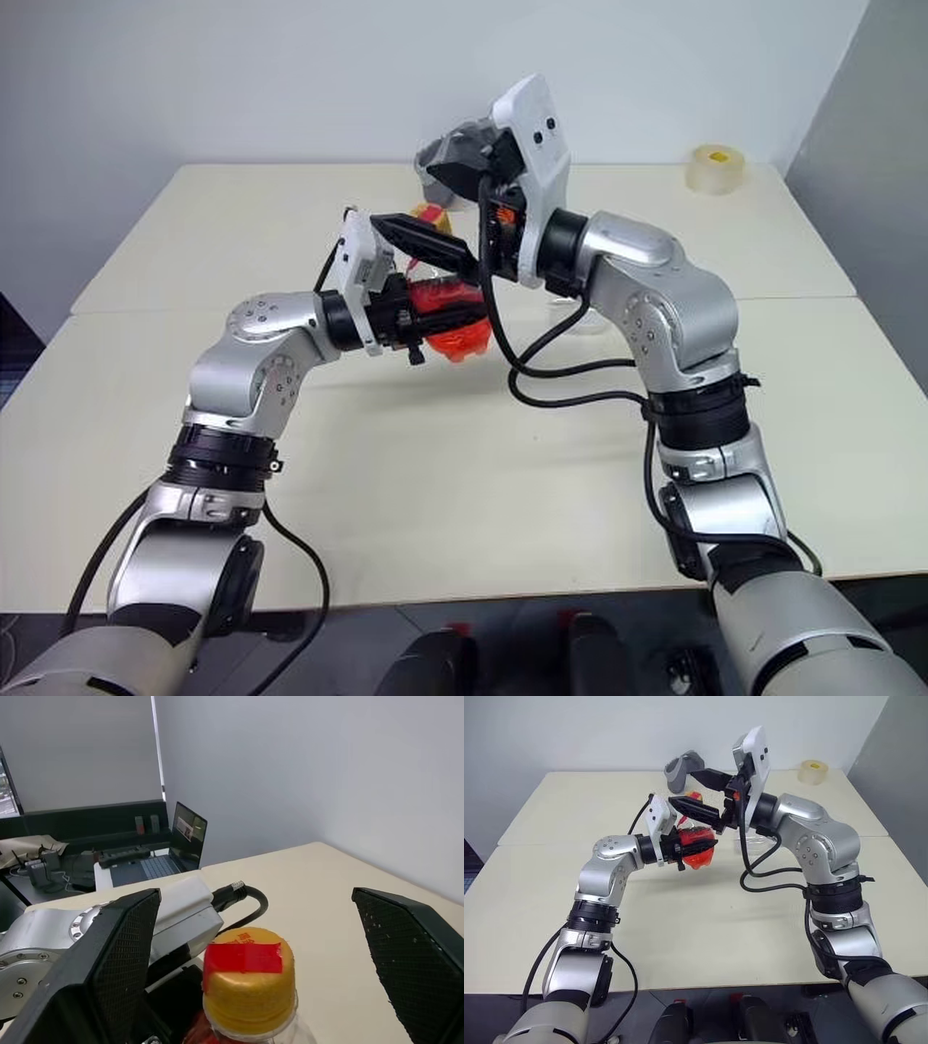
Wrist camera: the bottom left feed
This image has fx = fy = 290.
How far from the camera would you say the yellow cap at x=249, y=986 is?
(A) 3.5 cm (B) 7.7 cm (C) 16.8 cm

B

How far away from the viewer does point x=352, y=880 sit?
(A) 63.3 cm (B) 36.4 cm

A

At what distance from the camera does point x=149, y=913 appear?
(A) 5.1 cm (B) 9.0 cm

B

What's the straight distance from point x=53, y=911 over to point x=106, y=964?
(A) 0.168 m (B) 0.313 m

A

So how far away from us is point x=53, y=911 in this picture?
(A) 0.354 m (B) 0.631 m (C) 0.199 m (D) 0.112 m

C

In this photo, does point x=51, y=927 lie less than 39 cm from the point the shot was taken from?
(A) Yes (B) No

A

